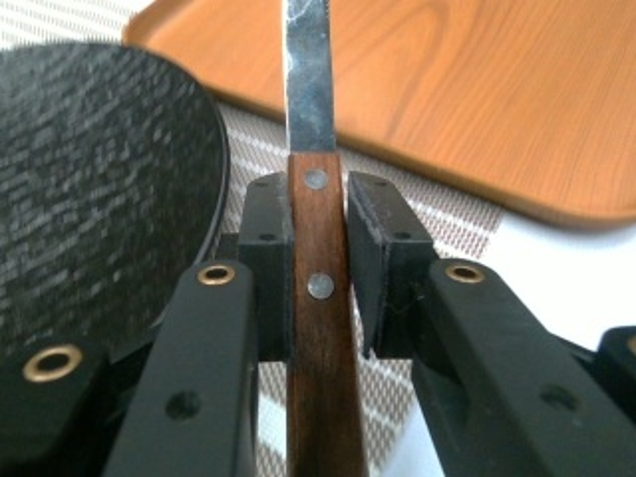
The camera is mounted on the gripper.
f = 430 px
front-most of the blade seen at [307, 80], the handle seen at [317, 299]: the handle
pixel [436, 432] camera range: 3 inches
pixel [42, 197] distance from viewpoint: 7 inches
range offset pixel [503, 36] behind pixel [12, 432]: 6 inches
pixel [273, 287] range from camera: 3 inches
pixel [400, 241] distance from the handle seen at [317, 299]: 1 inch
depth at pixel [400, 241]: 3 inches
